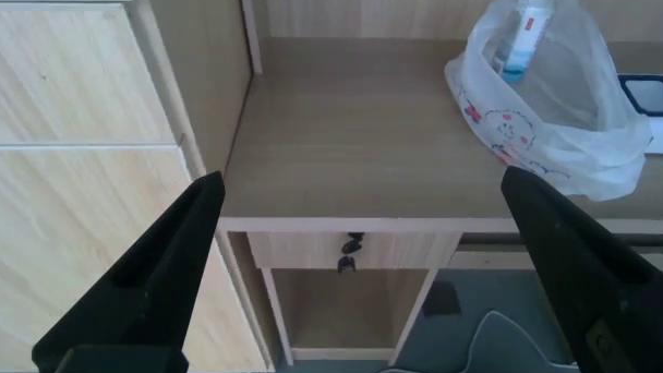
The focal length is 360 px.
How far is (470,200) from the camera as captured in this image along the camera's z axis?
454 millimetres

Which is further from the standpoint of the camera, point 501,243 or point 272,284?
point 272,284

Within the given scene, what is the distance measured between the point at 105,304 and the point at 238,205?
14.84 inches

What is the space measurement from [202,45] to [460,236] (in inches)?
15.66

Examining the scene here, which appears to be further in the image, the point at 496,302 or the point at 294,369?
the point at 496,302

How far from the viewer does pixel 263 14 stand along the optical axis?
2.157 feet

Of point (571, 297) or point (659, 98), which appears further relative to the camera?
point (659, 98)

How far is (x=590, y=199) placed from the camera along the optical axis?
1.464 feet

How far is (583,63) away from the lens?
548 mm

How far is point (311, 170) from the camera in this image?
48.5cm

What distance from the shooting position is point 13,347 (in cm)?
79.9

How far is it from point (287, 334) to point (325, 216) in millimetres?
475

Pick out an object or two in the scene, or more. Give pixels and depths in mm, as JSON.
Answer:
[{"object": "bag", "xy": [546, 103], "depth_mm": 586}]

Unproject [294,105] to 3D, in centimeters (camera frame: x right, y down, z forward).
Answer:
(-6.0, -13.0, 58.2)

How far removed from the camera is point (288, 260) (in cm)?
52.6

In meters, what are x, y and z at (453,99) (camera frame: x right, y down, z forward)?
(0.201, -0.143, 0.599)

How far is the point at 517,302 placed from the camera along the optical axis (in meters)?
1.09

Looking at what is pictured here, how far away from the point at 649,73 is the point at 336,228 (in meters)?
0.68
